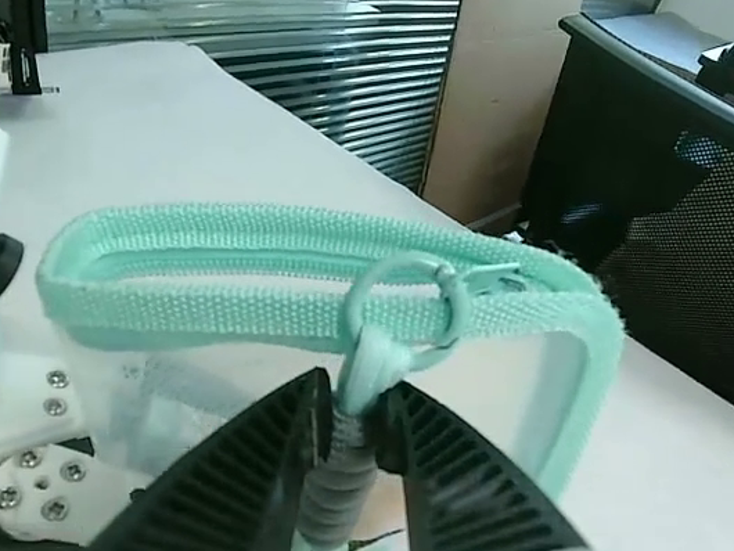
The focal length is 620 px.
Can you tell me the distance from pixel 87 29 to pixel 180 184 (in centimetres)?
40.0

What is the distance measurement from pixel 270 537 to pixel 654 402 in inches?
15.96

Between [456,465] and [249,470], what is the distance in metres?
0.034

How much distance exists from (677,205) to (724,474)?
0.337 m

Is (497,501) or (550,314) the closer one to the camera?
(497,501)

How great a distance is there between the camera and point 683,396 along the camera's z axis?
446mm

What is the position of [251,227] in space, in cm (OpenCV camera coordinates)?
(-2.9, -1.2, 15.7)

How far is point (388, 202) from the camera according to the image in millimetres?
581

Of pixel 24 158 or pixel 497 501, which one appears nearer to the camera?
pixel 497 501

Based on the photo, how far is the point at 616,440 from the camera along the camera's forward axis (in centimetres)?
40.0

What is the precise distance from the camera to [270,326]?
137mm

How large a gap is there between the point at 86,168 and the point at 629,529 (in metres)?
0.470

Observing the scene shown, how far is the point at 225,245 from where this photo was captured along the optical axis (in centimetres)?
15.7

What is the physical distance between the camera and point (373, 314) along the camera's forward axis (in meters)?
0.140

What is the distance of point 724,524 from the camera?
37.0cm

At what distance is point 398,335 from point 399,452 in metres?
0.031

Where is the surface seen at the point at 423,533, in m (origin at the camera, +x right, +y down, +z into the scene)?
(0.008, 0.038, 0.091)

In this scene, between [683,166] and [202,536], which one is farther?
[683,166]

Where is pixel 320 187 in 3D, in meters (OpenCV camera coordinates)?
(-0.042, -0.080, 0.571)

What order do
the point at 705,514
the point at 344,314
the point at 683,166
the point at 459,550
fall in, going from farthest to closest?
the point at 683,166, the point at 705,514, the point at 344,314, the point at 459,550

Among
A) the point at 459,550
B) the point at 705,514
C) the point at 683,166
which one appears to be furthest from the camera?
the point at 683,166

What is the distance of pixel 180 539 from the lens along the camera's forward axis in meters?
0.087

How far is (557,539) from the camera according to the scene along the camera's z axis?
0.287 feet
